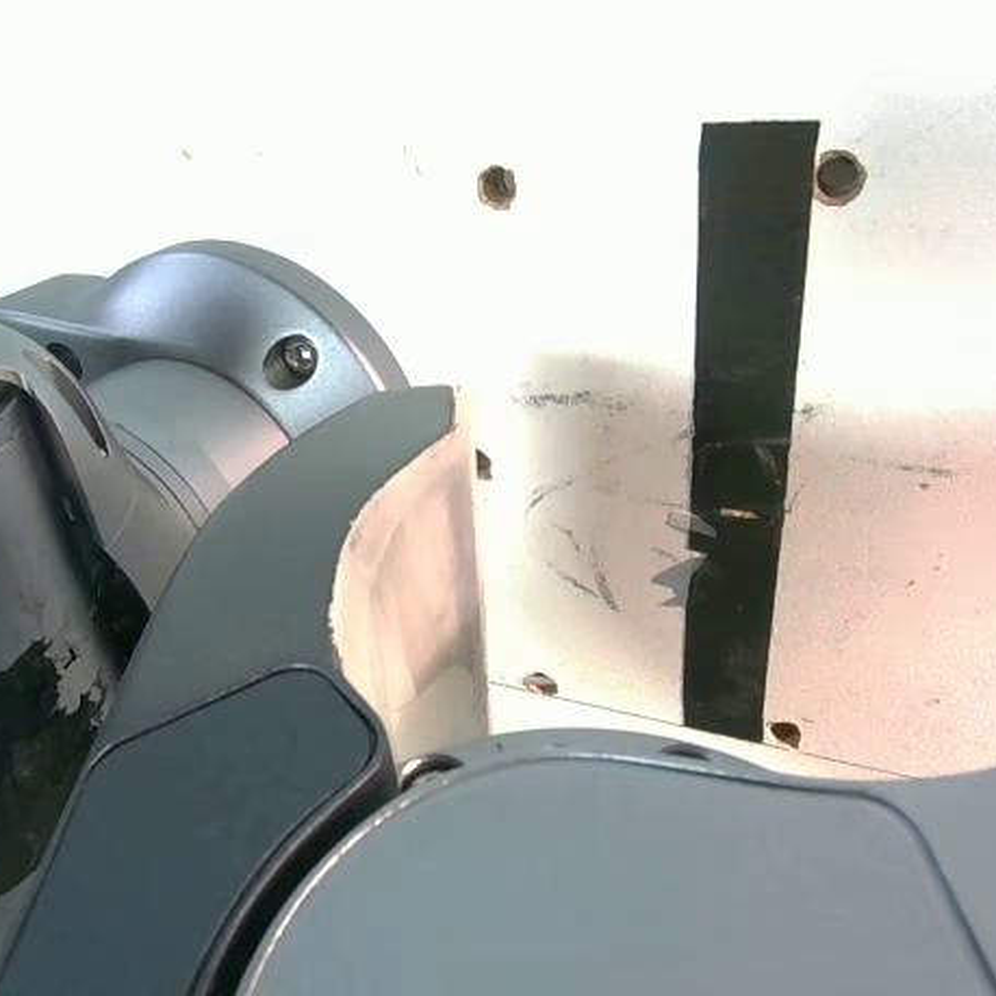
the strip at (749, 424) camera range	18.1 centimetres
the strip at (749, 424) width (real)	2.1 centimetres
